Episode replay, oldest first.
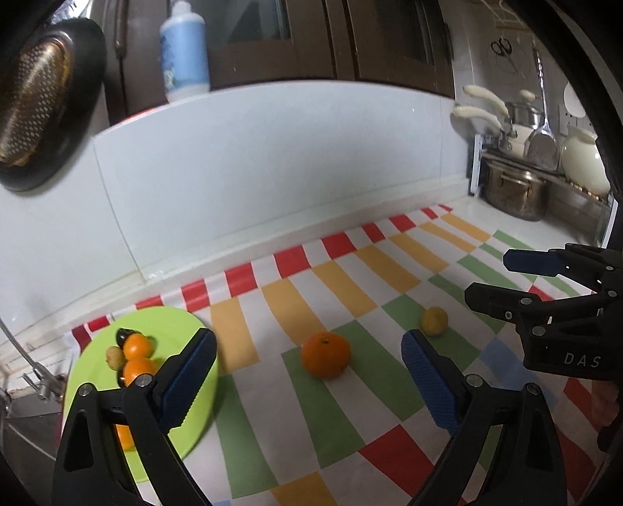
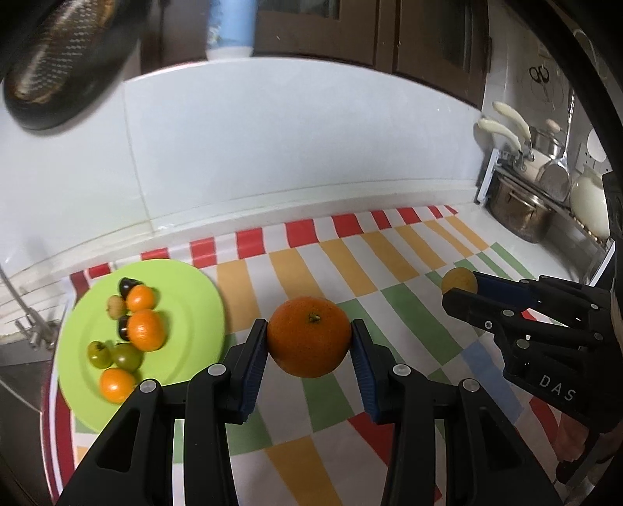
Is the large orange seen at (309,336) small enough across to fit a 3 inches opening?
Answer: Yes.
